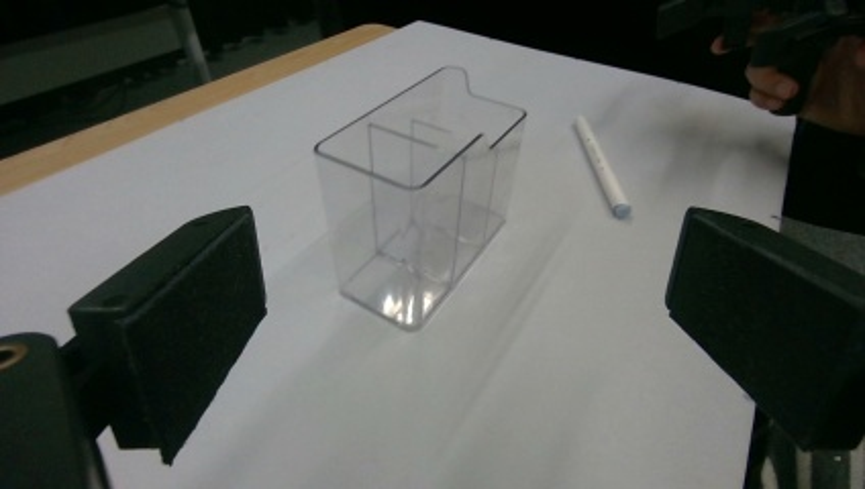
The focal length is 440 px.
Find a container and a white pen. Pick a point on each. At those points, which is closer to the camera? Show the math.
Container: at (419, 164), depth ≈ 27.1 cm
White pen: at (621, 206), depth ≈ 33.5 cm
Depths: 27.1 < 33.5
Closer to the camera: container
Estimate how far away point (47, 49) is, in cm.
143.7
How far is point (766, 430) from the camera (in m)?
0.220
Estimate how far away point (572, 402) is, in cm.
23.0
